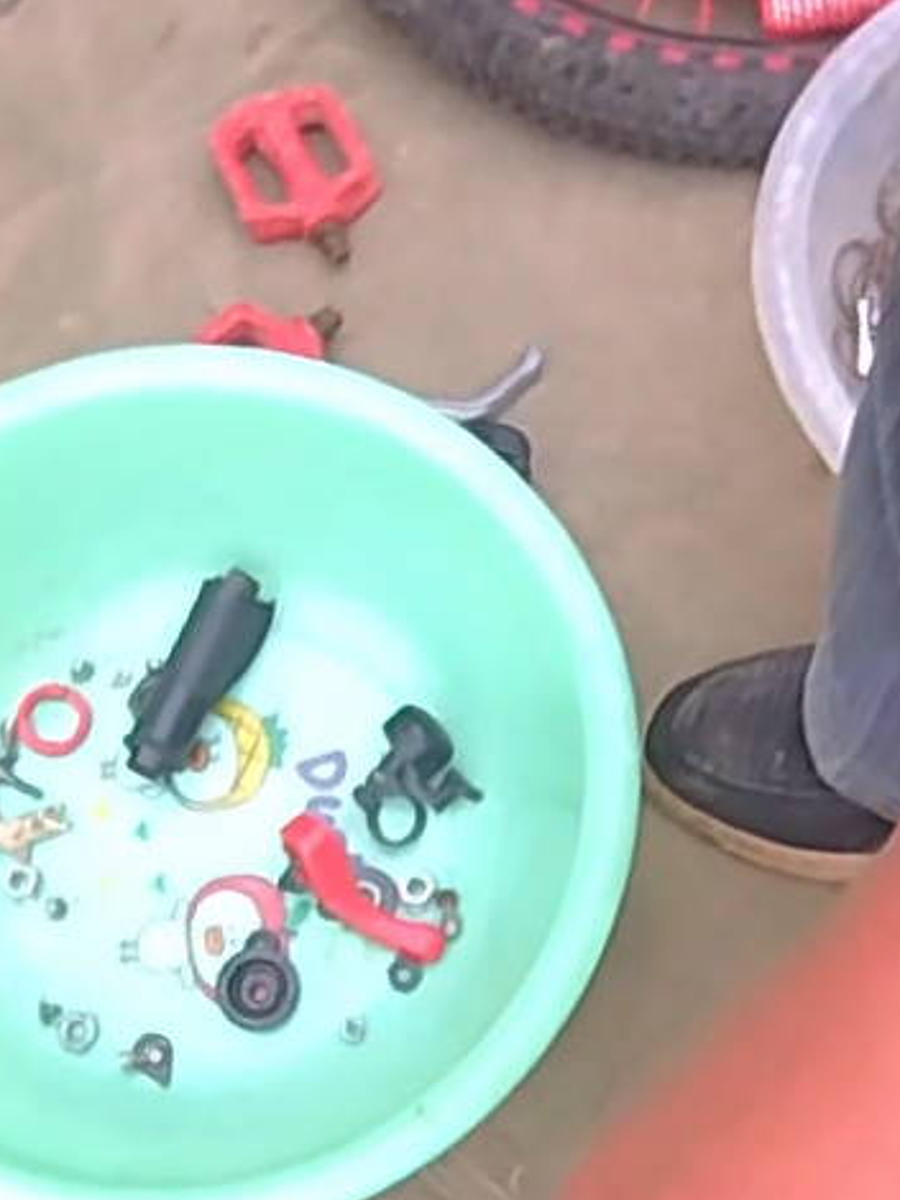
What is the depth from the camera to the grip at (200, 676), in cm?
74.8
